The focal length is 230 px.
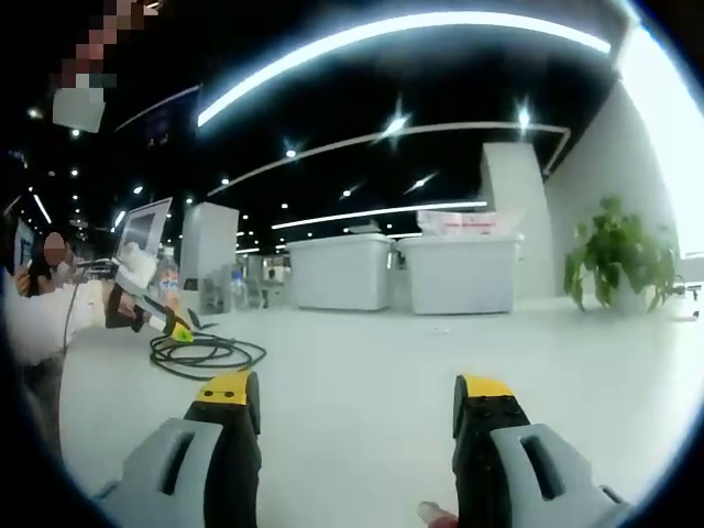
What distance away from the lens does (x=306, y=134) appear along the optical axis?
2.948 m

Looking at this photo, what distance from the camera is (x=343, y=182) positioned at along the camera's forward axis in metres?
4.323

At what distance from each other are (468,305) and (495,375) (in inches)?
18.84

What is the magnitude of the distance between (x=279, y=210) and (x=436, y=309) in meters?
4.965

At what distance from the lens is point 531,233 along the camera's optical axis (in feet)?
7.465

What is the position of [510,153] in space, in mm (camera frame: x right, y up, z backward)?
(1978, 1489, -2382)

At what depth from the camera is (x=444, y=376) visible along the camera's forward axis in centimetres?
23.9

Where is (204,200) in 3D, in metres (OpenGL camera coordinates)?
(-3.487, 1.411, -4.105)

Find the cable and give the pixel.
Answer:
[204, 354]

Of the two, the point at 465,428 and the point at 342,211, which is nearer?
the point at 465,428

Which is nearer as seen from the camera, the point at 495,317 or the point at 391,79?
the point at 495,317

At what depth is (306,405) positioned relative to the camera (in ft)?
0.601

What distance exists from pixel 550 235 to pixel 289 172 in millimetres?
4354

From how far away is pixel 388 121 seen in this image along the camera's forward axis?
105.00 inches

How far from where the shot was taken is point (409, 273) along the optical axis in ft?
2.374

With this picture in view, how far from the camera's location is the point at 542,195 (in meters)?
2.219

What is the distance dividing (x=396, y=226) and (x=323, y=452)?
16.738 feet

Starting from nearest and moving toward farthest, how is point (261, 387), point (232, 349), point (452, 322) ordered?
point (261, 387), point (232, 349), point (452, 322)
